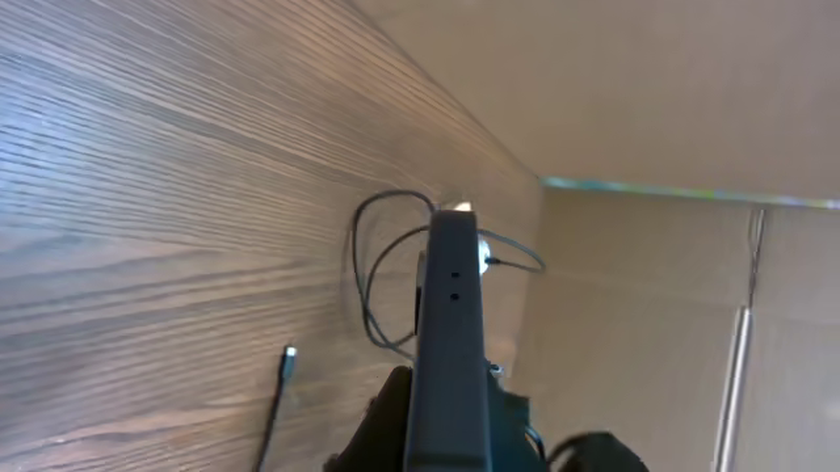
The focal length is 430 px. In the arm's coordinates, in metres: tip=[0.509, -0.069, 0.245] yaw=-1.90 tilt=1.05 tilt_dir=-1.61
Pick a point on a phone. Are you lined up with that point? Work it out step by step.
Phone: at (450, 315)
Where the gripper would land, going straight down: (7, 245)
Error right in the picture ~ -0.001 m
Error up in the picture ~ 0.019 m (as if seen from straight overhead; perspective puts the point's pixel below the landing spot)
Picture right, in the arm's axes = (cos(yaw), sin(yaw)) = (cos(-1.90), sin(-1.90)) = (-0.323, -0.946)
Picture up, in the arm's axes = (-sin(yaw), cos(yaw)) = (0.946, -0.323)
Move = error right * picture right + error up * picture up = -0.001 * (-0.323, -0.946) + 0.019 * (0.946, -0.323) = (0.018, -0.005) m
Target = tip + move = (0.509, -0.069) + (0.018, -0.005) = (0.527, -0.074) m
Distance to move = sqrt(0.018**2 + (-0.005)**2) = 0.019 m
Lined up (within 0.02 m)? 0.019 < 0.02, so yes
